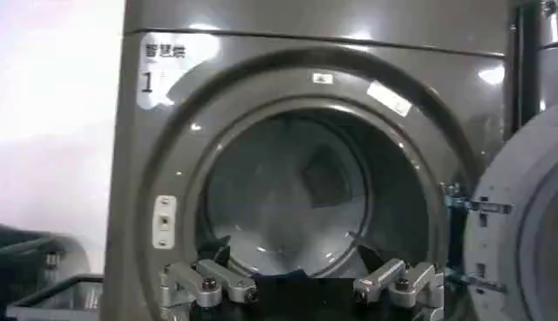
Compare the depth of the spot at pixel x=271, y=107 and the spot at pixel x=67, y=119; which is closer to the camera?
The spot at pixel x=271, y=107
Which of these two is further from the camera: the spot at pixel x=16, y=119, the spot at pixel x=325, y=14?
The spot at pixel x=16, y=119
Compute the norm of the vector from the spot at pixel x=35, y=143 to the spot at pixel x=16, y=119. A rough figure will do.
0.04 meters
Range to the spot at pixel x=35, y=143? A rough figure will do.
0.37 meters
